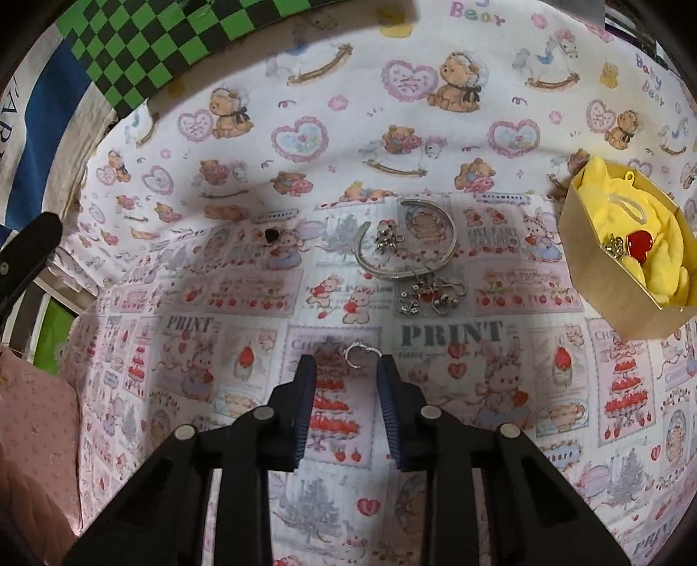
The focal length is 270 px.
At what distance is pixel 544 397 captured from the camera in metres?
0.094

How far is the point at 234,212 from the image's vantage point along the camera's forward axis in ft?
0.692

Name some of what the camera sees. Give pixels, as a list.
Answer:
- gold box (610,288)
- small silver ring (360,353)
- silver charm chain (429,292)
- silver bangle (451,237)

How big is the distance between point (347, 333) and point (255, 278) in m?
0.078

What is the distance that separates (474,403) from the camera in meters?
0.106

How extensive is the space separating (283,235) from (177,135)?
0.113 meters

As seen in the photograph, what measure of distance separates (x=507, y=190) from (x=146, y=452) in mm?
329

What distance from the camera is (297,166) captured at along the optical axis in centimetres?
16.2

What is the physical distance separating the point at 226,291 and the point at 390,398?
0.140m

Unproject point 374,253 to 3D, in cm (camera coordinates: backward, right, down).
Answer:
(-16.3, 1.8, -2.5)

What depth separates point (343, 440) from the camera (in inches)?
4.51

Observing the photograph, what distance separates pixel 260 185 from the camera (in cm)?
17.9

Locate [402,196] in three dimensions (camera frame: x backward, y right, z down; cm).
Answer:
(-17.8, 4.0, -6.9)

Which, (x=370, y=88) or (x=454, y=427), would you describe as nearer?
(x=454, y=427)

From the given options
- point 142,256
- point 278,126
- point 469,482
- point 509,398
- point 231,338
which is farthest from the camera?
point 142,256

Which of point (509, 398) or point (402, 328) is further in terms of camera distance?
point (402, 328)

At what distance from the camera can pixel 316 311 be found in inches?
6.01

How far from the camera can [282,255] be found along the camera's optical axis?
0.594ft
